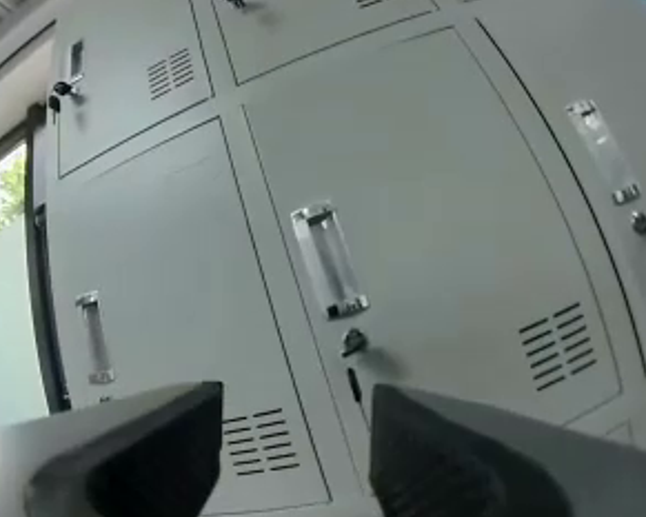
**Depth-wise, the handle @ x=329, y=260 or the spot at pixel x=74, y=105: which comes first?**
That would be the handle @ x=329, y=260.

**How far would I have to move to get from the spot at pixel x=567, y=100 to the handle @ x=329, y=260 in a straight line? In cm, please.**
About 30.1 cm apart.

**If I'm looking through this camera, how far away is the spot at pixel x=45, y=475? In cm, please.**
Somewhere near 4.0 cm.

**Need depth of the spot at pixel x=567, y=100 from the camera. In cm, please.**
The spot at pixel x=567, y=100 sits about 29.1 cm away.

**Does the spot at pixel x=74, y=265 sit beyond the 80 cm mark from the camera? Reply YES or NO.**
NO

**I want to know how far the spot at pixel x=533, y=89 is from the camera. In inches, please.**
Approximately 11.7 in.

